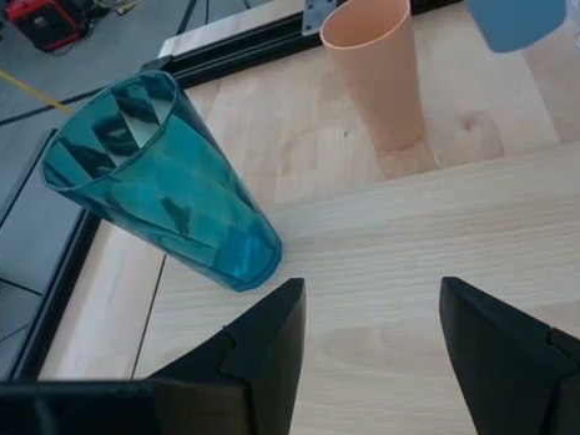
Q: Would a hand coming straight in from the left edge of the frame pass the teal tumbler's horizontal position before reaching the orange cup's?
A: yes
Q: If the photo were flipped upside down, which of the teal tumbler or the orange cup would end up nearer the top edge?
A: the teal tumbler
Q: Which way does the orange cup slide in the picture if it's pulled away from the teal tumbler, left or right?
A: right
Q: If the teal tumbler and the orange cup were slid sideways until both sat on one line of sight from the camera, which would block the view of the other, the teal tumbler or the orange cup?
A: the teal tumbler
